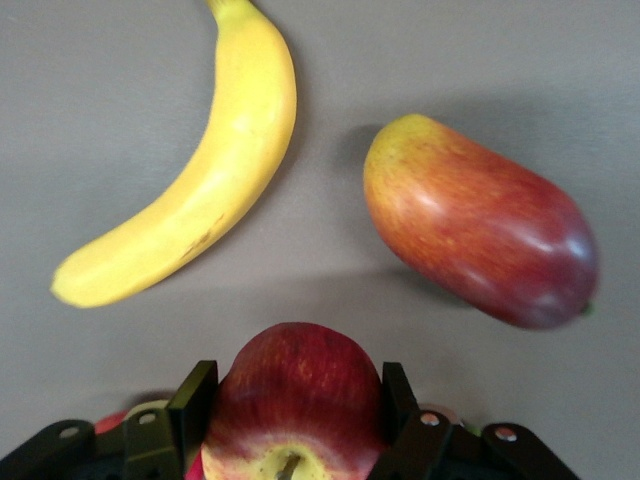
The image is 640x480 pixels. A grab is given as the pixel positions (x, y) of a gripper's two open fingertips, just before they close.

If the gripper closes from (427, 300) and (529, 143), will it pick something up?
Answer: Yes

